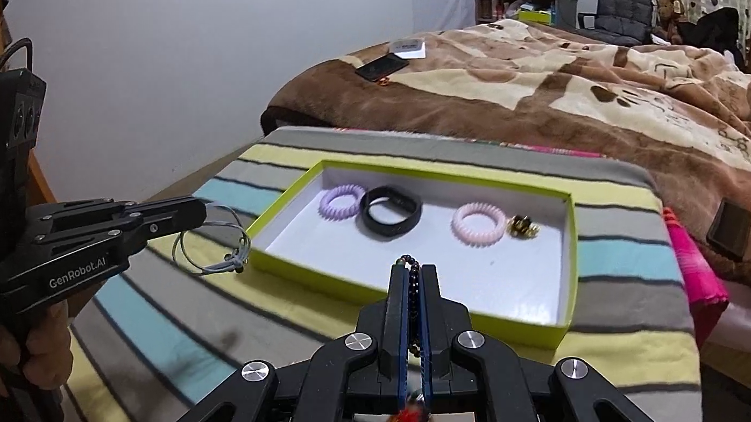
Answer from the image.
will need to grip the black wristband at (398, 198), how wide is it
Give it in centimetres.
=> Probably around 6.1 cm.
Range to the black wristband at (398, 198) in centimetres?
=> 33.6 cm, roughly.
